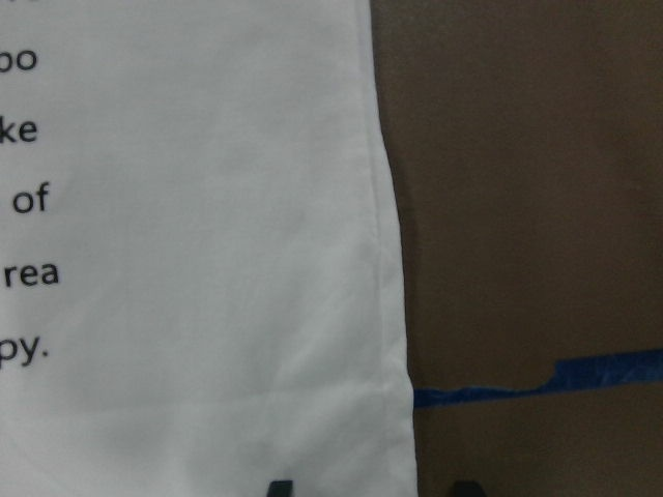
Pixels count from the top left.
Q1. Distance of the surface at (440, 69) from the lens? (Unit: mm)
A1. The camera is 149 mm from the surface at (440, 69).

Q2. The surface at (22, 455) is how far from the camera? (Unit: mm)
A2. The depth is 147 mm.

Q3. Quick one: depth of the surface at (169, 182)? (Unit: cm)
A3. Close to 14.8 cm.

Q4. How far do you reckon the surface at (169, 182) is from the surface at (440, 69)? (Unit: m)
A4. I get 0.091 m.

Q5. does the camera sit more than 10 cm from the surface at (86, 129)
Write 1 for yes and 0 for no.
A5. 1

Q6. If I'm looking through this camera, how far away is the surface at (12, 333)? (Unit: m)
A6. Around 0.147 m.

